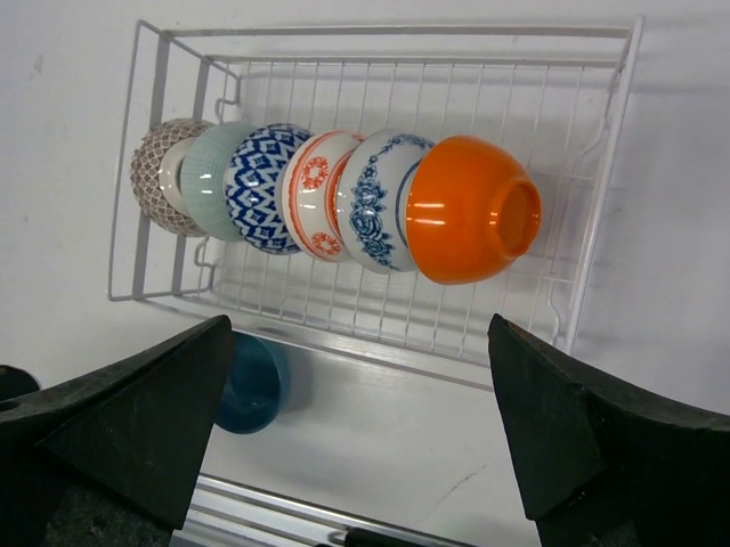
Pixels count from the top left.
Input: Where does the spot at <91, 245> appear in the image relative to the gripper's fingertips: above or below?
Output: In the image, the spot at <91, 245> is above the gripper's fingertips.
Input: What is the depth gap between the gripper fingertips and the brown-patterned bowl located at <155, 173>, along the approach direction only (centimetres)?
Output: Around 23.4 centimetres forward.
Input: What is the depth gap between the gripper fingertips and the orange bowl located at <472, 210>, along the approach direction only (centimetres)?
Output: Around 14.4 centimetres forward.
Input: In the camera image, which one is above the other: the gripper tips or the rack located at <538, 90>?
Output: The rack located at <538, 90> appears above the gripper tips in the camera image.
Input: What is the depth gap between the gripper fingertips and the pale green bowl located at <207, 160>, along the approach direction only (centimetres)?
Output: Around 22.9 centimetres forward.
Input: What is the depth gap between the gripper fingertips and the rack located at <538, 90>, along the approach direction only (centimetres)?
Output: Around 30.7 centimetres forward.
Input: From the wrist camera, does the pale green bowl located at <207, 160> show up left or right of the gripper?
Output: Left, that's it.
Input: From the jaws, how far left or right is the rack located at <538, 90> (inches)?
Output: 6.0 inches to the right or so.
